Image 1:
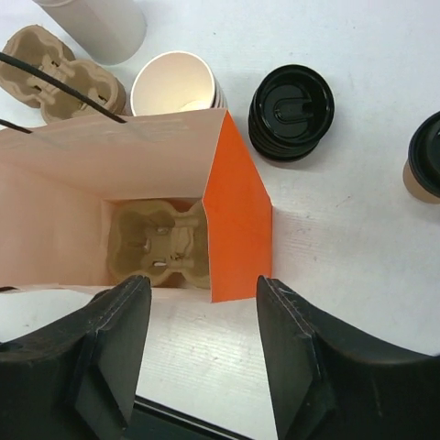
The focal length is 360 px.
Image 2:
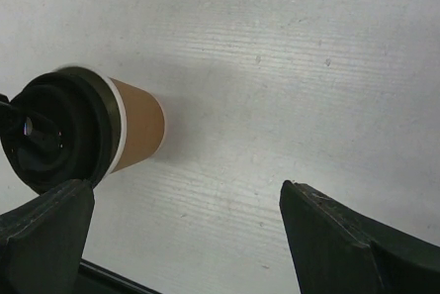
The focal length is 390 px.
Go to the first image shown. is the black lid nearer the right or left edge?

right

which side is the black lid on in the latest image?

left

